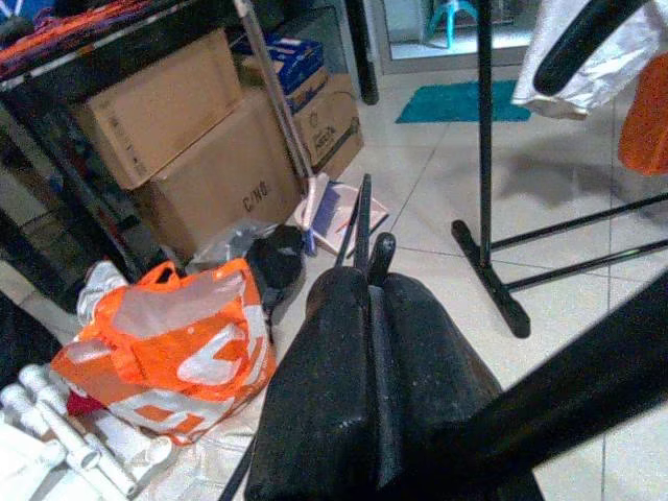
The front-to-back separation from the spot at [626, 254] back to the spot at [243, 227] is 18cm.
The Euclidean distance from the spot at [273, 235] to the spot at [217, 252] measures 16cm.
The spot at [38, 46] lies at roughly 85cm from the camera.
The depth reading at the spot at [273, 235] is 117cm.
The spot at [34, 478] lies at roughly 86cm from the camera.
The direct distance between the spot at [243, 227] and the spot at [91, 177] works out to 38cm.
